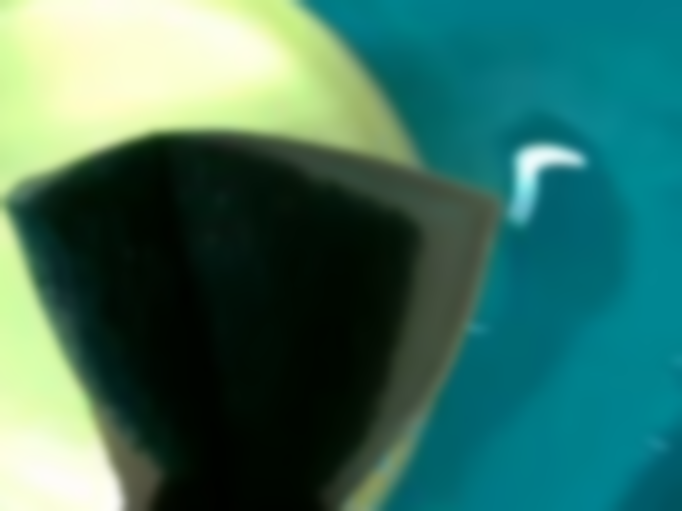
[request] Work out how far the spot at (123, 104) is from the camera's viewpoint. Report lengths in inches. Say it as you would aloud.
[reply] eight inches
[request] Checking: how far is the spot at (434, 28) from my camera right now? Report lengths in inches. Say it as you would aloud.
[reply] eight inches
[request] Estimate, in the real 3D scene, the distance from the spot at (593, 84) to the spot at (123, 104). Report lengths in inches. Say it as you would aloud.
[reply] five inches
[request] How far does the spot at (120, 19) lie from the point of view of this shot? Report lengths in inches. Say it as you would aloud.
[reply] eight inches
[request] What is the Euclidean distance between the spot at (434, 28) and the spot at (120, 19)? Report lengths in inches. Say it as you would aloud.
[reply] three inches
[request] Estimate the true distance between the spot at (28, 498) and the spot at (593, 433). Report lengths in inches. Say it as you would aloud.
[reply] six inches
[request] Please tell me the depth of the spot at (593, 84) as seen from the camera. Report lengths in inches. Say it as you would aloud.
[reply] eight inches
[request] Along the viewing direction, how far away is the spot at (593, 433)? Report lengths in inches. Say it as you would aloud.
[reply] eight inches
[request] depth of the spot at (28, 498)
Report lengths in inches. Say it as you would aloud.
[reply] nine inches
